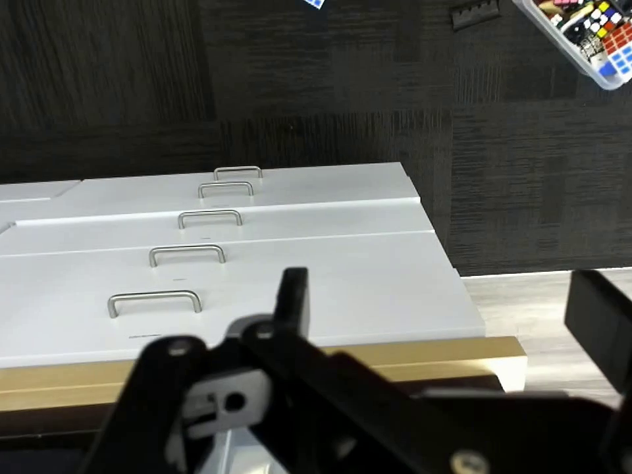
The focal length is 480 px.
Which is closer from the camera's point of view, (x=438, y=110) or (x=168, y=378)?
(x=168, y=378)

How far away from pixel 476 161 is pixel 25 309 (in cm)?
108.5

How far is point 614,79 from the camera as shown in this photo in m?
1.09

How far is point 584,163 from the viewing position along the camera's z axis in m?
1.30

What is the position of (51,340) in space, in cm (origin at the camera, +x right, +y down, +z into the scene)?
(-30.1, 11.8, 57.4)

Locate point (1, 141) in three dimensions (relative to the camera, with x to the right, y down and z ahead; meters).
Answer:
(-0.807, -0.246, 1.310)

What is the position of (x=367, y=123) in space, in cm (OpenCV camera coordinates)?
(13.5, -29.9, 126.6)

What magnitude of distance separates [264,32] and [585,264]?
3.736 feet

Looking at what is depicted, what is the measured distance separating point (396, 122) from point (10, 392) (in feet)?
3.37

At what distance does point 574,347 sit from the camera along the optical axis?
155.0 cm

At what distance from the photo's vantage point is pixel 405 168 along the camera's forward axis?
4.312ft

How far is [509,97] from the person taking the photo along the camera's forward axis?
4.042 ft

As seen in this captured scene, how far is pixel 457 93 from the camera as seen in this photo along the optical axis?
1.23 m

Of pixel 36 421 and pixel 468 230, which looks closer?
pixel 36 421

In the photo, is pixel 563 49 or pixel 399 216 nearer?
pixel 399 216

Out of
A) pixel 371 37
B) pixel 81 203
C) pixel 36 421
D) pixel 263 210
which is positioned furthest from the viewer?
pixel 371 37

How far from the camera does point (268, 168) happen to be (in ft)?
4.34

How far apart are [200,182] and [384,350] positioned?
752 millimetres

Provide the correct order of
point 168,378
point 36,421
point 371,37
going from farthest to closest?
point 371,37 → point 36,421 → point 168,378

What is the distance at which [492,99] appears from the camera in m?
1.24

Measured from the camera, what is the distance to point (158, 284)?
68.6 centimetres

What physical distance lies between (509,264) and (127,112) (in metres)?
1.15

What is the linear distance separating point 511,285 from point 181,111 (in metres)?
1.07
